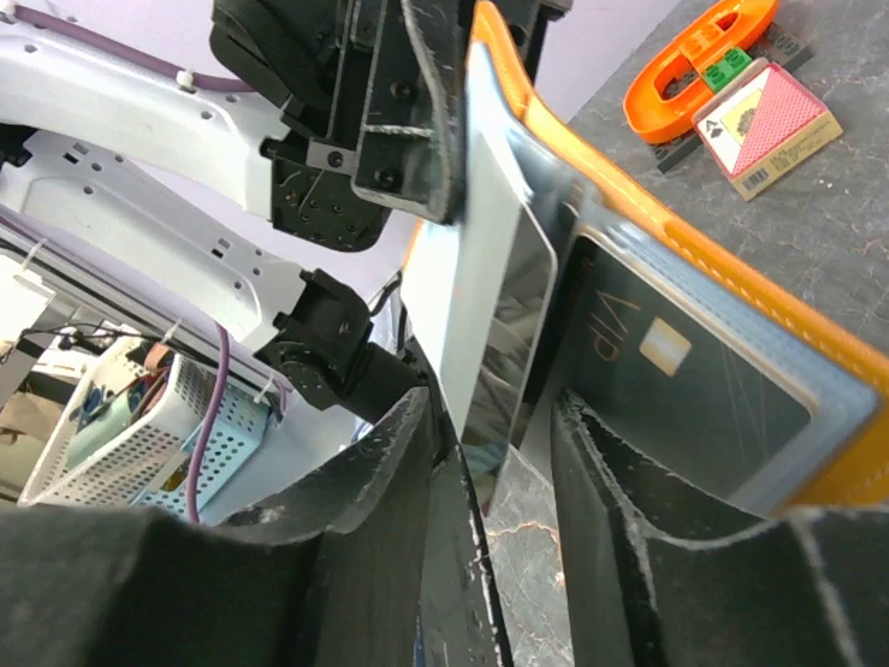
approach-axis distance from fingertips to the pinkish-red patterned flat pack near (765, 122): 26.2 cm
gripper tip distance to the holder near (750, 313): 6.6 cm
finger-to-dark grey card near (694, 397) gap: 5.2 cm
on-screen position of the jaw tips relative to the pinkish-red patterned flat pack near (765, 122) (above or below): below
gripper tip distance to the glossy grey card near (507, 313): 2.7 cm
